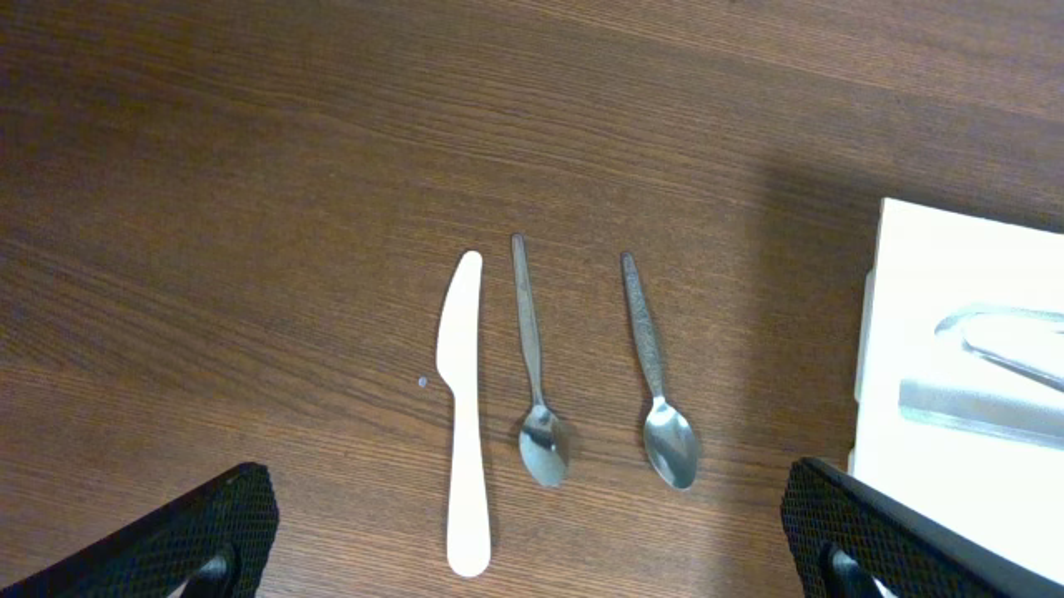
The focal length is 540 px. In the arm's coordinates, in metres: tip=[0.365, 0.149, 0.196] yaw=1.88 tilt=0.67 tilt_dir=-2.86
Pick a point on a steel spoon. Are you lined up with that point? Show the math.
Steel spoon: pixel (670, 441)
Going straight down, the gripper lands at: (523, 441)
Offset right in the image ≈ 0.081 m
Offset up in the image ≈ 0.000 m
Image right, in the arm's axes = (cos(yaw), sin(yaw)) = (cos(1.88), sin(1.88)) = (-0.304, 0.953)
Image up, in the arm's axes = (-sin(yaw), cos(yaw)) = (-0.953, -0.304)
Move = offset right · image right + offset up · image up = 0.081 · (-0.304, 0.953) + 0.000 · (-0.953, -0.304) = (-0.025, 0.077) m
Goal = tip + move = (0.365, 0.149) + (-0.025, 0.077) = (0.340, 0.226) m
Distance to move = √((-0.025)² + 0.077²) = 0.081 m
Lined up (within 0.02 m)? 0.081 ≥ 0.02, so no
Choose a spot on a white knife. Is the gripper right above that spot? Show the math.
White knife: pixel (456, 343)
Going straight down, the gripper lands at: (523, 441)
Offset right in the image ≈ -0.039 m
Offset up in the image ≈ 0.053 m
Image right, in the arm's axes = (cos(yaw), sin(yaw)) = (cos(1.88), sin(1.88)) = (-0.304, 0.953)
Image up, in the arm's axes = (-sin(yaw), cos(yaw)) = (-0.953, -0.304)
Move = offset right · image right + offset up · image up = -0.039 · (-0.304, 0.953) + 0.053 · (-0.953, -0.304) = (-0.039, -0.053) m
Goal = tip + move = (0.365, 0.149) + (-0.039, -0.053) = (0.326, 0.096) m
Distance to move = √((-0.039)² + (-0.053)²) = 0.066 m
Lined up (within 0.02 m)? 0.066 ≥ 0.02, so no
